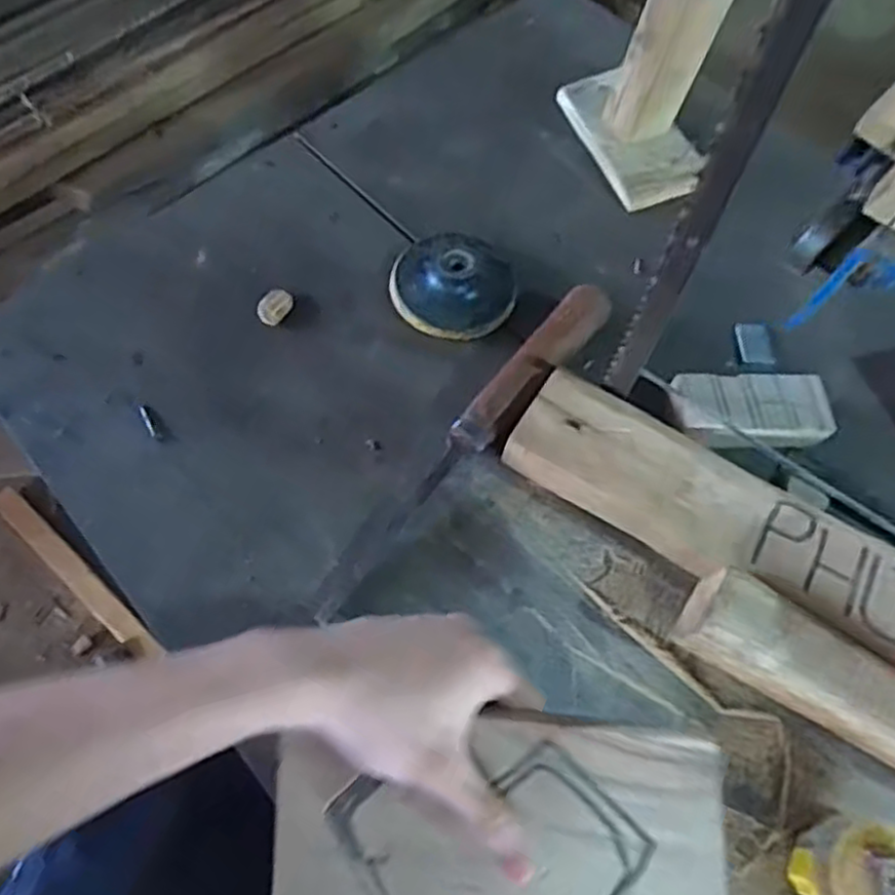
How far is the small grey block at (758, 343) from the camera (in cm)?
53.2
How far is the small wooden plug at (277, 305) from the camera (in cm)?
54.1
